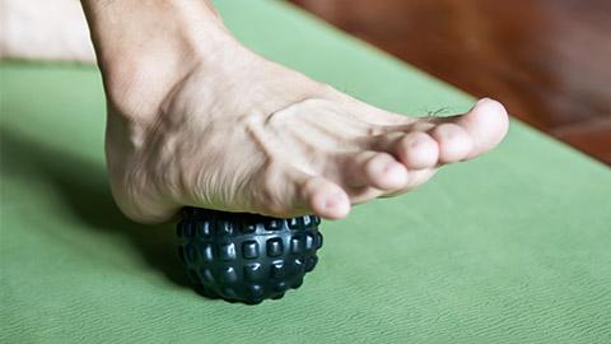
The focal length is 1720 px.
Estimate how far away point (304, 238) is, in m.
1.031
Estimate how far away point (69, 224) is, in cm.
117.8
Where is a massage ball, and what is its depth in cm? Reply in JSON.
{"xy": [247, 252], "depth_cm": 101.8}
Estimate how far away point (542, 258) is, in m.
1.133
